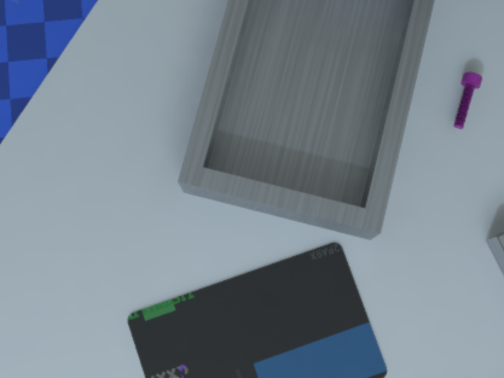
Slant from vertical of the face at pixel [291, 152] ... 90°
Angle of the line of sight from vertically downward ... 10°
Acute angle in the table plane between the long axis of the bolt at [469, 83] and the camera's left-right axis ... 72°
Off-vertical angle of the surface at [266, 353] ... 90°
